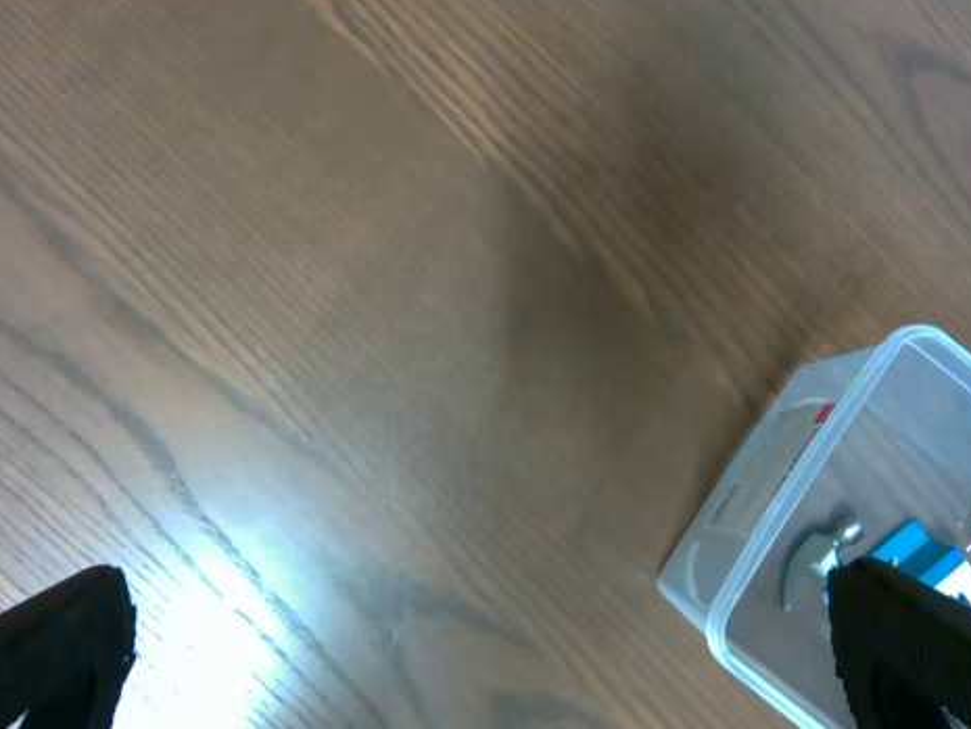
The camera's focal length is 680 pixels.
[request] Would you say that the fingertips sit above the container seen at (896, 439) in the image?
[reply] No.
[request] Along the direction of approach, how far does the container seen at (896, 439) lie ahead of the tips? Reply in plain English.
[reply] The approach depth from the fingertips to the container is about 27.8 cm.
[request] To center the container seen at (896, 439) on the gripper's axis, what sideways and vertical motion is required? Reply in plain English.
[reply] The alignment correction needed for the container seen at (896, 439) in the tool frame is 24.1 cm to the right and 15.7 cm down.
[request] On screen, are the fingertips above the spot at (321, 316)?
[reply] No.
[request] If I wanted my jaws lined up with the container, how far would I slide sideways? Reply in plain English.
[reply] For the fingers to line up with the container, the hand should shift 24.1 cm to the right.
